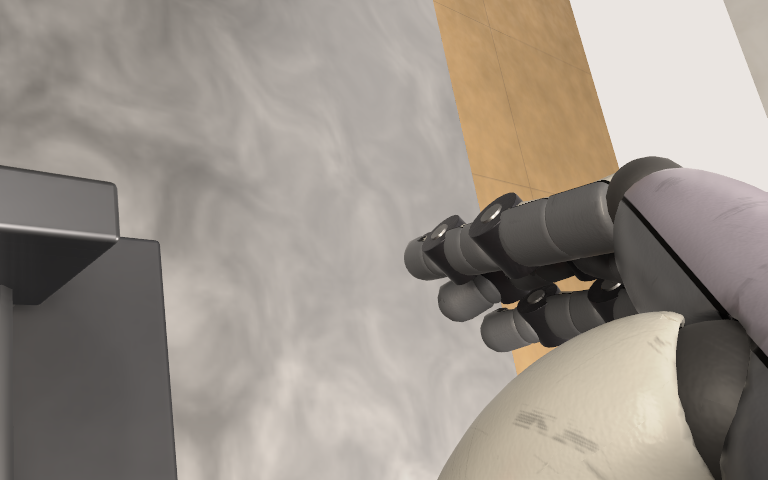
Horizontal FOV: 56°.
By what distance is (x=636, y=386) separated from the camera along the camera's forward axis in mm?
75

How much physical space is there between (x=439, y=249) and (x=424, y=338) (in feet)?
0.99

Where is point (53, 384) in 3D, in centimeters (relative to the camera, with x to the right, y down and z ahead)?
(-10.7, 4.7, 23.7)

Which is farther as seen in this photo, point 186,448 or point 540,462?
point 186,448

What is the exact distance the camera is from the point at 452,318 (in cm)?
18.8

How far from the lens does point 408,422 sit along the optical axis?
0.43 metres

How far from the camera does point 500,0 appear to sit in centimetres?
260.7

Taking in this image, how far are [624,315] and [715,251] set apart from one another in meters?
0.07

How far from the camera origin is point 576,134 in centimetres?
264.8

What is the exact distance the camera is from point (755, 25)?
463.0cm

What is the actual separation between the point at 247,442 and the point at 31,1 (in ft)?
0.79

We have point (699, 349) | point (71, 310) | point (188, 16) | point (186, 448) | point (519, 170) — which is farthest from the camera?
point (519, 170)

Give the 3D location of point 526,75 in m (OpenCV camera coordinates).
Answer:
(0.497, -0.574, 2.543)

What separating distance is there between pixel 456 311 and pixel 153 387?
0.13m

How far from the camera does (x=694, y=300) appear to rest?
0.276 ft

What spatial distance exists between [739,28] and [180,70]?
16.686 ft

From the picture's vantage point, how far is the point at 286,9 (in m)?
0.48

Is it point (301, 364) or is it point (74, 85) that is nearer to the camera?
point (74, 85)

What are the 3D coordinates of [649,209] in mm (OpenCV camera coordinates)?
(37, -4, 101)

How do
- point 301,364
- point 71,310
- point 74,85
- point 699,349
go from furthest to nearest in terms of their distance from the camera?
point 301,364, point 74,85, point 71,310, point 699,349

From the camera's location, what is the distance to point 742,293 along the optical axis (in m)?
0.08

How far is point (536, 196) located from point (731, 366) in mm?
2280
